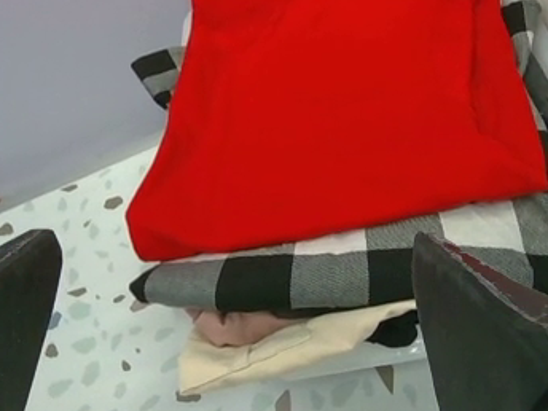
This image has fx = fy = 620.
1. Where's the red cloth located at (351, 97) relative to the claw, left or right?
I'm going with right.
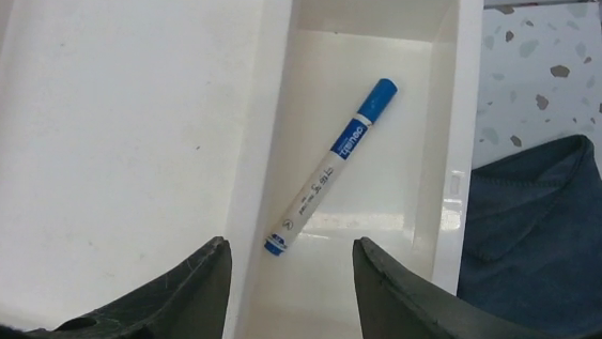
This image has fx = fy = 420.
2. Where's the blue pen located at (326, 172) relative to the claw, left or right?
I'm going with right.
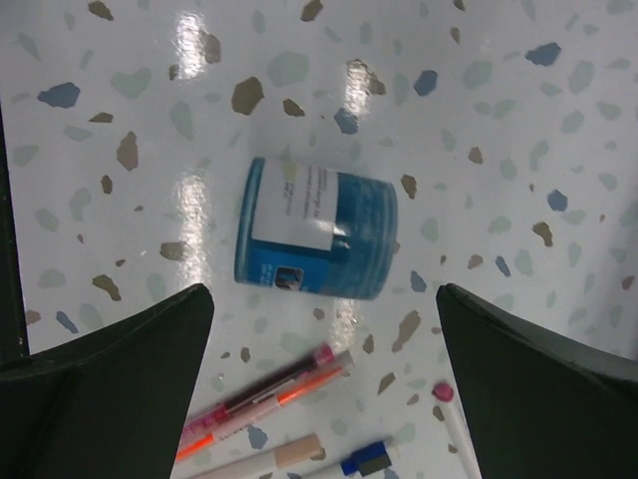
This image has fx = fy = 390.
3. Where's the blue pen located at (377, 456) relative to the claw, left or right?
I'm going with right.
